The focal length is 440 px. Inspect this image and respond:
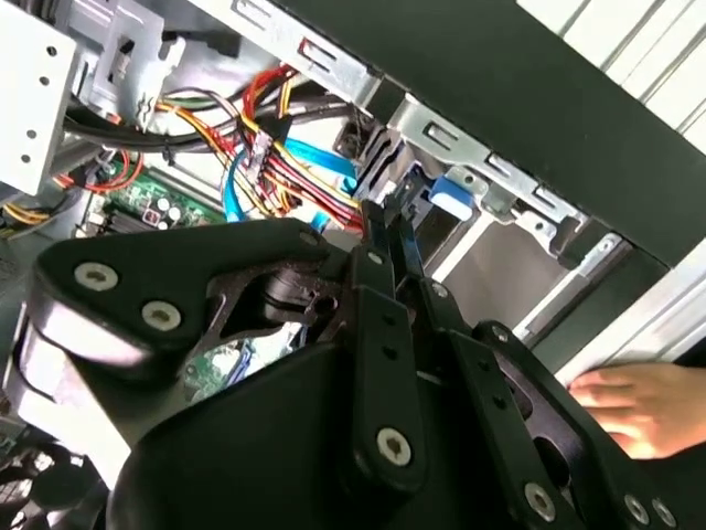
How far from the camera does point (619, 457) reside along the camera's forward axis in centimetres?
9.0

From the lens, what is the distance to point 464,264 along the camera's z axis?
0.303 metres

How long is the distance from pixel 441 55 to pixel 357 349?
0.095 m

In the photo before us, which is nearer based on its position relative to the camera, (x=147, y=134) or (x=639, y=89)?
(x=147, y=134)

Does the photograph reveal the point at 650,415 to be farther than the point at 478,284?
Yes

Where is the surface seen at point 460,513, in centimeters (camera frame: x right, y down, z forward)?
(1.7, 3.9, 6.7)

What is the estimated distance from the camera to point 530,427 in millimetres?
106

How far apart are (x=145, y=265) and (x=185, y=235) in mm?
15

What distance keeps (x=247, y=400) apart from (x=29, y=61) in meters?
0.141

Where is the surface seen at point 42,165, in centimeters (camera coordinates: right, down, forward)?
(-11.1, -3.5, 15.5)

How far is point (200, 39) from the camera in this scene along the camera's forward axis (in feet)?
0.900

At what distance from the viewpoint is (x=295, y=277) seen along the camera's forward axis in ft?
0.363

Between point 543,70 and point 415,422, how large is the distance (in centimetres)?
11.4

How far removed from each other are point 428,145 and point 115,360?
0.377 feet

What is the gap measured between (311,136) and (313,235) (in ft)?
0.670

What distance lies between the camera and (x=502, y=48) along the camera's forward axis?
12.8cm

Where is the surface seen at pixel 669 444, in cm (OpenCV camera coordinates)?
(29.5, 16.8, 40.1)

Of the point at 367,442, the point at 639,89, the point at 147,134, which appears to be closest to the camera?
the point at 367,442

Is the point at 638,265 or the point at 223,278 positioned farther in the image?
the point at 638,265

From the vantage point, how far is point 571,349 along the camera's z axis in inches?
7.22

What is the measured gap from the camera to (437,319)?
113mm

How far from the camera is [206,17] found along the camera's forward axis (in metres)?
0.270

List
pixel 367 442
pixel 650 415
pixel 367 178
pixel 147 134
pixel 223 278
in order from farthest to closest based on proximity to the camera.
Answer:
1. pixel 650 415
2. pixel 147 134
3. pixel 367 178
4. pixel 223 278
5. pixel 367 442
